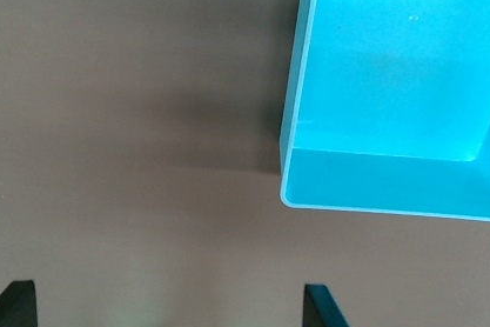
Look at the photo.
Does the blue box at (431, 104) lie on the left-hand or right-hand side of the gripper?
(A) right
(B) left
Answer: A
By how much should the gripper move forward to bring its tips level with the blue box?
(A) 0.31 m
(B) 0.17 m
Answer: A
